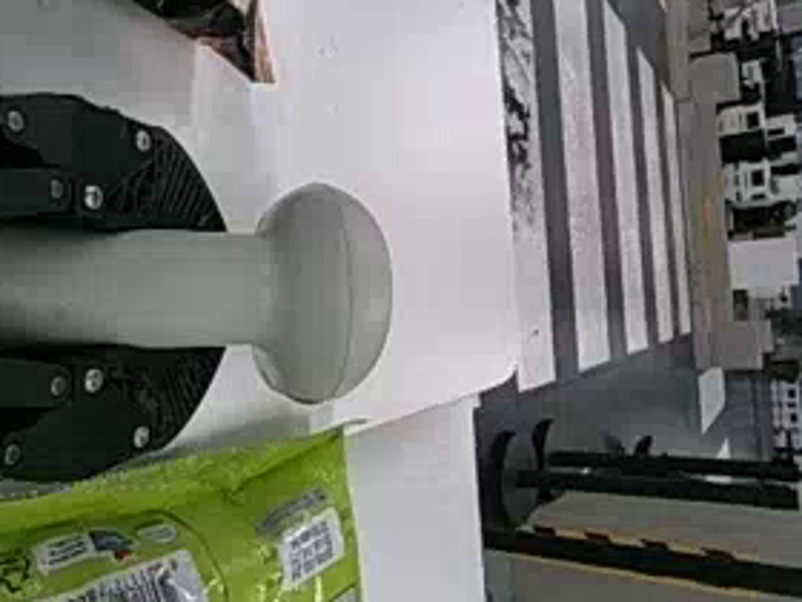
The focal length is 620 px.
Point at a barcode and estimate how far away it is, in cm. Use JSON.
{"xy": [313, 543], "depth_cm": 24.3}
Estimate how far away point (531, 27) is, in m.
2.766
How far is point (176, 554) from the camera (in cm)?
19.9
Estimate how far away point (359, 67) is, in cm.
35.6
